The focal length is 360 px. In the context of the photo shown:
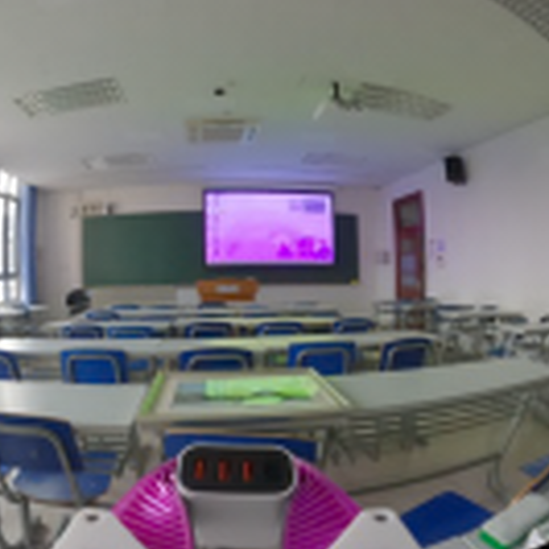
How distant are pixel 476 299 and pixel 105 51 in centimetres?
523.3

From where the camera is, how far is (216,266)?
6667 mm

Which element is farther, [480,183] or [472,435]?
[480,183]

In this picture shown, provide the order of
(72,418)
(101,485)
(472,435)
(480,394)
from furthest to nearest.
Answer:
1. (472,435)
2. (480,394)
3. (101,485)
4. (72,418)

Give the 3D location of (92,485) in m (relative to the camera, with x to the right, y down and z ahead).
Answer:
(-0.616, 0.717, 0.973)

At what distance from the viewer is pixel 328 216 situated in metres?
7.04

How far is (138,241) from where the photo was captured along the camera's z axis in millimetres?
6396

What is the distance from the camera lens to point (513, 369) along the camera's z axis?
4.460 ft

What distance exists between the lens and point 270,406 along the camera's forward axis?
99.8cm

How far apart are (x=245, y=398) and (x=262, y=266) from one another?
5855mm

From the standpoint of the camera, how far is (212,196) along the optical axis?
661.9cm

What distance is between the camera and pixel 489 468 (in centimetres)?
177.8

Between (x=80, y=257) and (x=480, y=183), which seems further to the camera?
(x=80, y=257)

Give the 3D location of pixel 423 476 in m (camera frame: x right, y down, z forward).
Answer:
(0.758, 0.948, 1.450)

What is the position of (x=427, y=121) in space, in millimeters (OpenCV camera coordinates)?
(1884, -1890, 3828)

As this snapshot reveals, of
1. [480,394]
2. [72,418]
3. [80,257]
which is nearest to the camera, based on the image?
[72,418]

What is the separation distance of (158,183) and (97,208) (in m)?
1.29

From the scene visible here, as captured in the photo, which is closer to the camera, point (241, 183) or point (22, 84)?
point (22, 84)

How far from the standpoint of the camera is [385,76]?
2.89 metres

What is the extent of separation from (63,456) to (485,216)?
5169 mm

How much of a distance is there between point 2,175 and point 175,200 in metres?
3.32

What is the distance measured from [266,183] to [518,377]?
6.18 metres

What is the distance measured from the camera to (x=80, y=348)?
174.8 cm
